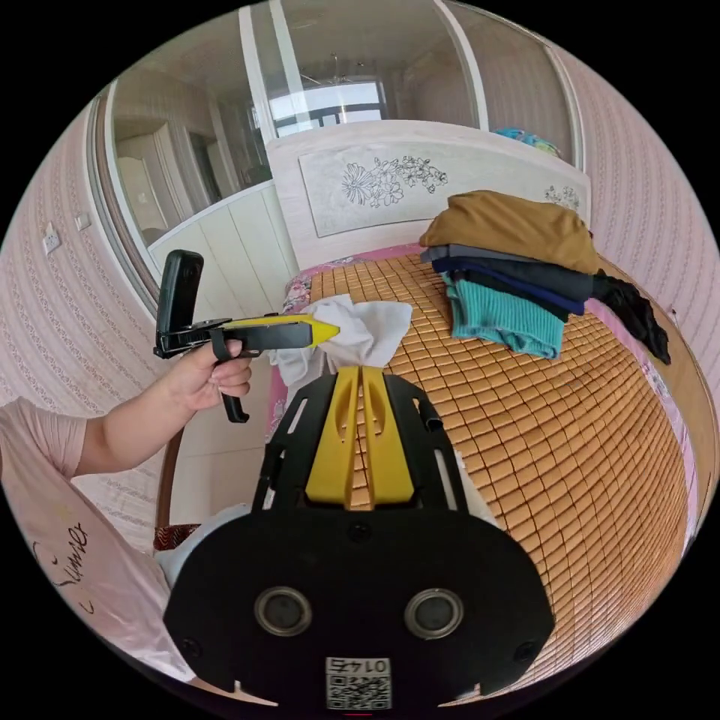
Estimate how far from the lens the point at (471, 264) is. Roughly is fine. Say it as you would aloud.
Thirty-nine centimetres.
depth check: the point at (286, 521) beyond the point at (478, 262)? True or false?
False.
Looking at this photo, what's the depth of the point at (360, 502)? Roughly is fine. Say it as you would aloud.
Twenty-eight centimetres.
